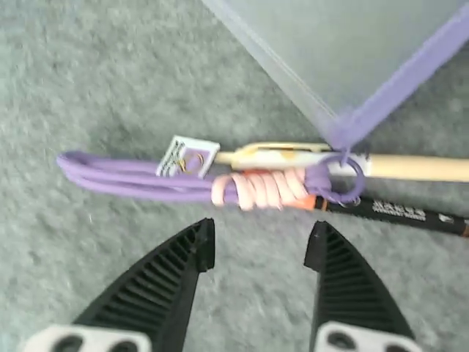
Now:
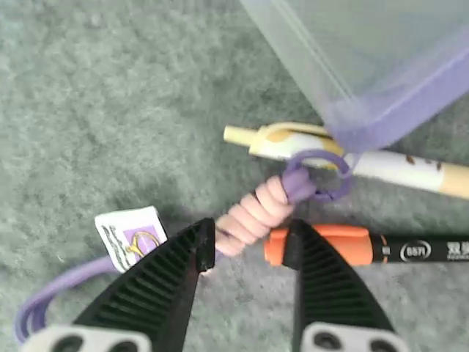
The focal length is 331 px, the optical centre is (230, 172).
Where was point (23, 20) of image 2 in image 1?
[81, 48]
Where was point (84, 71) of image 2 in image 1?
[119, 82]
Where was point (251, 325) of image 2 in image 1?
[233, 286]
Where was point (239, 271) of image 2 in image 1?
[223, 237]
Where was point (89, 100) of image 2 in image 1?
[121, 102]
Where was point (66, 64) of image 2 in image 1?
[107, 77]
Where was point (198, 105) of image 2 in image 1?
[194, 105]
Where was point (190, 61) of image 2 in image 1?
[189, 74]
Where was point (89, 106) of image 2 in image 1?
[120, 107]
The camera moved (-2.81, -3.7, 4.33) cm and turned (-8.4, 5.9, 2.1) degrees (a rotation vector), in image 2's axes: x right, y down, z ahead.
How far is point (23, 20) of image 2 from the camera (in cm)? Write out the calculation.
Match in image 1: (81, 48)
Lens distortion: small
Without the rotation = (81, 48) rotated by (8.4, -5.9, -2.1) degrees = (19, -13)
Disparity in y = -13 - 20 = -33 px
Pixels from centre = -13 - 172 = -185 px
Depth = (focal length * move down - pixels from centre * move ahead) / disparity = (331 * (-3.7) - (-185) * 4.33) / (-33) = (-1224.7 - (-801.05)) / (-33) = -423.65 / (-33) = 12.8 cm
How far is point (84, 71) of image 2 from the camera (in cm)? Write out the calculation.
Match in image 1: (119, 82)
Lens distortion: small
Without the rotation = (119, 82) rotated by (8.4, -5.9, -2.1) degrees = (68, 27)
Disparity in y = 27 - 71 = -44 px
Pixels from centre = 27 - 172 = -145 px
Depth = (focal length * move down - pixels from centre * move ahead) / disparity = (331 * (-3.7) - (-145) * 4.33) / (-44) = (-1224.7 - (-627.85)) / (-44) = -596.85 / (-44) = 13.6 cm
